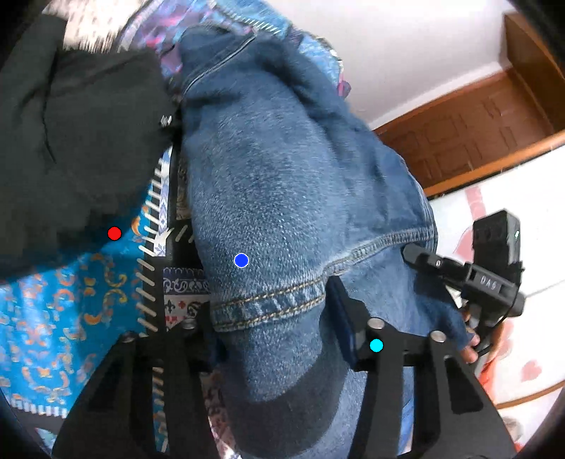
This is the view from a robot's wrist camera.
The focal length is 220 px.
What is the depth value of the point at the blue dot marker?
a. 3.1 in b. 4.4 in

a

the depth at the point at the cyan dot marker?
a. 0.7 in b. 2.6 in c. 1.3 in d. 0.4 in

b

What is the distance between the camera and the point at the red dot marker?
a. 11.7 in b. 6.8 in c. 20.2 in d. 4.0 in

d

